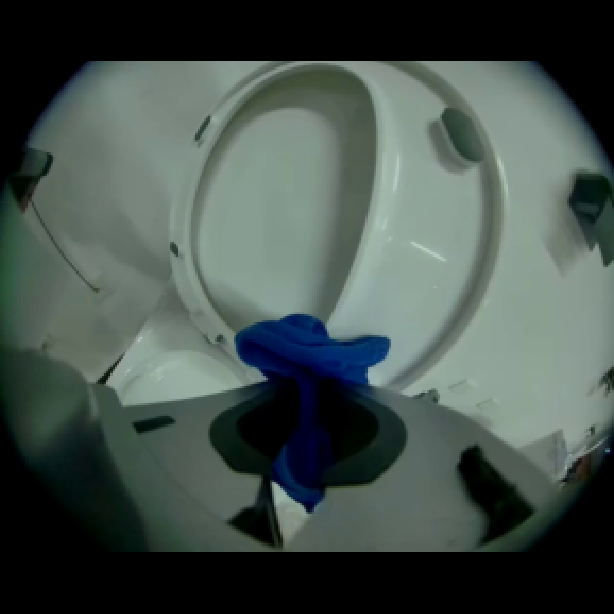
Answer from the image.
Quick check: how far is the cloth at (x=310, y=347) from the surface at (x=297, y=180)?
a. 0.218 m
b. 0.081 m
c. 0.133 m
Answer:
c.
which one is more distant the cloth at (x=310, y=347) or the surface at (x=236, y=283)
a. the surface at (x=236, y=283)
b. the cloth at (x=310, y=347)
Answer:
a.
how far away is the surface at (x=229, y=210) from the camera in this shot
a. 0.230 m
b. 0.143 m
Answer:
b.
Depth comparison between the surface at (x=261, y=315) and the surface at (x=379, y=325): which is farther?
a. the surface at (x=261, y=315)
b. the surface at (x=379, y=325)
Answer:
a.
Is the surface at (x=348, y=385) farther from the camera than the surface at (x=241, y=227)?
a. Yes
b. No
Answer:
b.
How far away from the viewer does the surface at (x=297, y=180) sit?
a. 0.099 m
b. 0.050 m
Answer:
a.
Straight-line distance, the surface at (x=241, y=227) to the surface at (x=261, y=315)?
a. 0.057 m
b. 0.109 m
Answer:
b.
